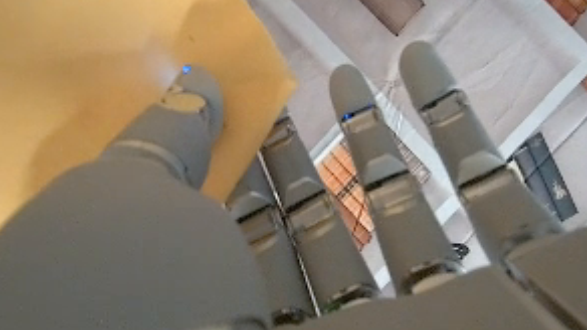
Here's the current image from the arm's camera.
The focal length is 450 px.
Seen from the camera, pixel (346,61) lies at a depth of 57.1 centimeters.
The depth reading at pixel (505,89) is 56.7 centimeters.
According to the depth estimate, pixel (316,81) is 53.7 centimeters from the camera.
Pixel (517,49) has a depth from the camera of 57.4 centimeters.
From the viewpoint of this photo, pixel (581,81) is 57.4 centimeters away.
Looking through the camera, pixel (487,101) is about 56.3 centimeters away.
